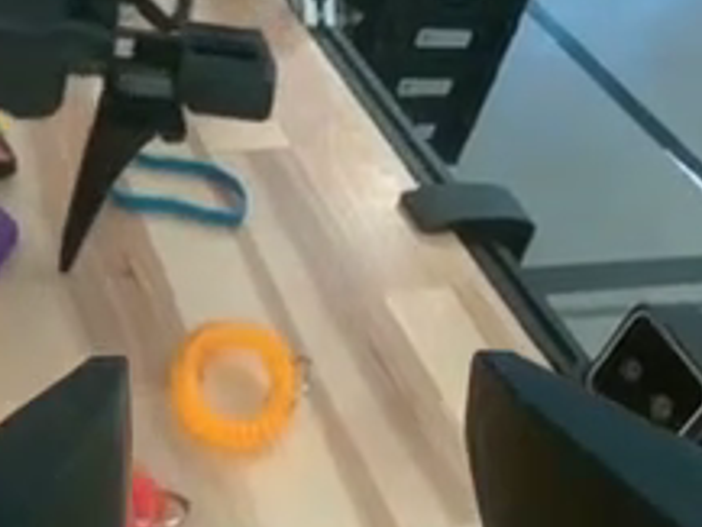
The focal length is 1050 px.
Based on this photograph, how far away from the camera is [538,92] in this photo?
2.499 meters

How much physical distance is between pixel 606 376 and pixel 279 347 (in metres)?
0.122

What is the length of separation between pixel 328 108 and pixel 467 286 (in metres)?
0.136

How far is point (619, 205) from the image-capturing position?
2.207 metres

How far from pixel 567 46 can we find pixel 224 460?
248.7cm

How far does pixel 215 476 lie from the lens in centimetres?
34.2

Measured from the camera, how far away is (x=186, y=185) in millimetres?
457

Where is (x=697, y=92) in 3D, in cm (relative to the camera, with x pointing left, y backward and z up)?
(-84.8, -271.5, 43.0)

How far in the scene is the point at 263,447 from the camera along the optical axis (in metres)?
0.358

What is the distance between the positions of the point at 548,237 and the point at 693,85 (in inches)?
37.09

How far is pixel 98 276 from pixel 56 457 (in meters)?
0.330

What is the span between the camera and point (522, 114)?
2.396 metres

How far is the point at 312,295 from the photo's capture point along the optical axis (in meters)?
0.426

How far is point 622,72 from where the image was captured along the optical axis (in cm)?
269.1

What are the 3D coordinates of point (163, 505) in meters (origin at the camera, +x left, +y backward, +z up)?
(0.059, -0.325, -0.075)

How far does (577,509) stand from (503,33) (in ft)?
2.450

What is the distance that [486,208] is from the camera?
0.492 meters

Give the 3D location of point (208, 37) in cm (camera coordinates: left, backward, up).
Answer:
(4.8, -34.5, 7.6)
